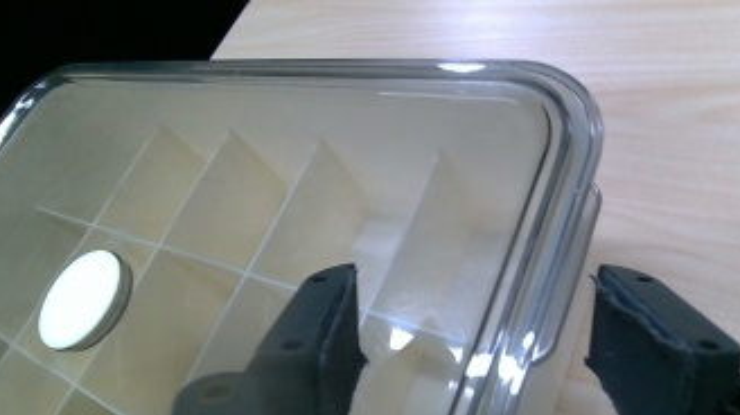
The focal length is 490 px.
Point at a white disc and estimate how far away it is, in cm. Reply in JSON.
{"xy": [84, 298], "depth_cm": 15.9}
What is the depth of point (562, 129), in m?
0.12
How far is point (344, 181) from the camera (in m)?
0.21
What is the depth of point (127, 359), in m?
0.20
